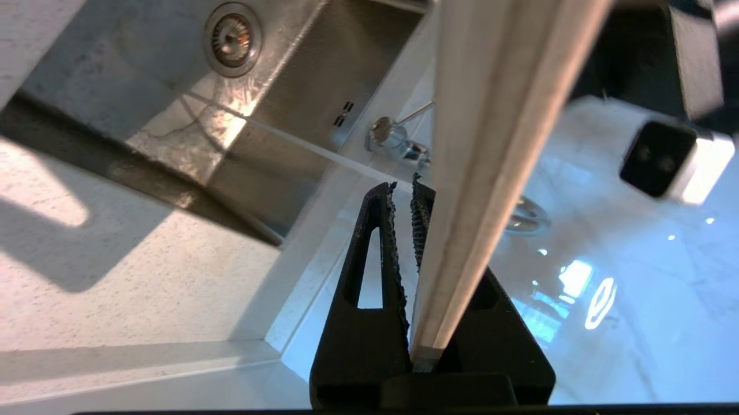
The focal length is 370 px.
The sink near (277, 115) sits 68 cm from the camera.
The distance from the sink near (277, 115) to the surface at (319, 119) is 8 cm.
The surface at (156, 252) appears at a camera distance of 38 cm.
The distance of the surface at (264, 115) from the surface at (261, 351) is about 42 cm.
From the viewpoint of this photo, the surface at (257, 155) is 67 cm away.
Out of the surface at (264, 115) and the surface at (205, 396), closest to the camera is the surface at (205, 396).
